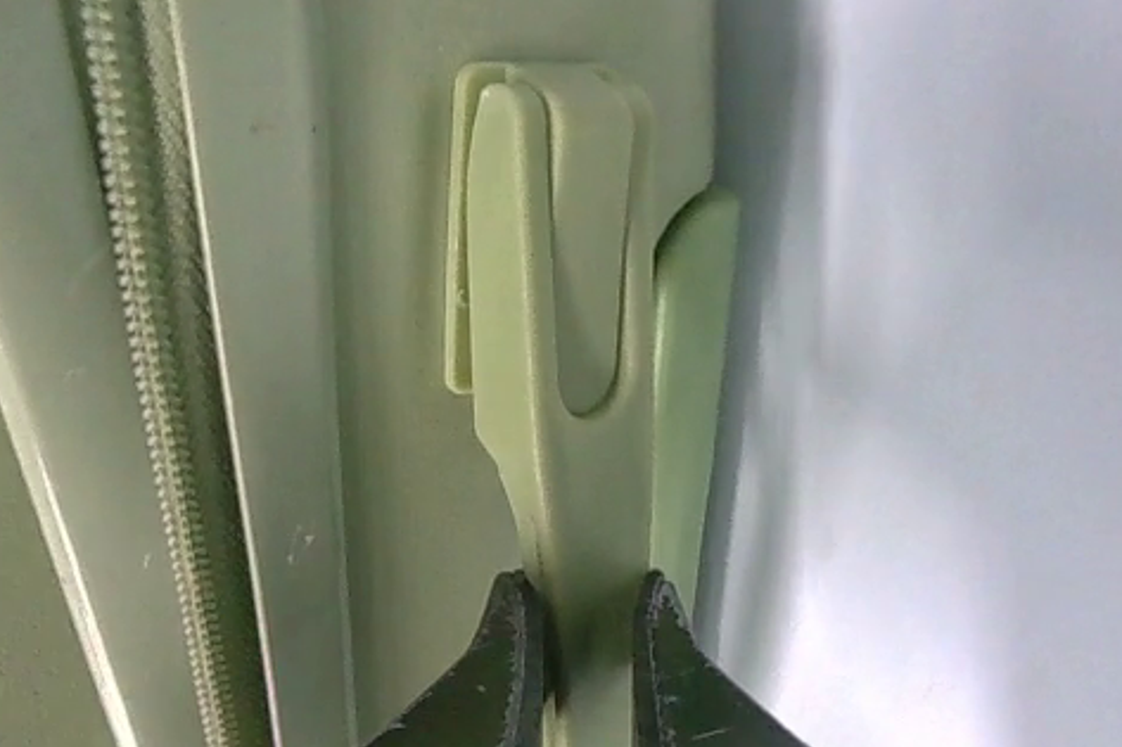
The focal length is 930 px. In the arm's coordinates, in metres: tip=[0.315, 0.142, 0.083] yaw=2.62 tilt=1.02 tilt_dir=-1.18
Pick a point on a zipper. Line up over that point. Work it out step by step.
Zipper: at (124, 22)
Where the gripper would land: (851, 496)
Error right in the picture ≈ -0.029 m
Error up in the picture ≈ 0.083 m
Picture right, in the arm's axes = (cos(yaw), sin(yaw)) = (cos(2.62), sin(2.62)) = (-0.867, 0.498)
Picture up, in the arm's axes = (-sin(yaw), cos(yaw)) = (-0.498, -0.867)
Move = error right × picture right + error up × picture up = -0.029 × (-0.867, 0.498) + 0.083 × (-0.498, -0.867) = (-0.016, -0.086) m
Goal = tip + move = (0.315, 0.142) + (-0.016, -0.086) = (0.299, 0.056) m
Length of the move = √((-0.016)² + (-0.086)²) = 0.087 m
Lined up to begin with (within 0.02 m)? 0.087 ≥ 0.02, so no
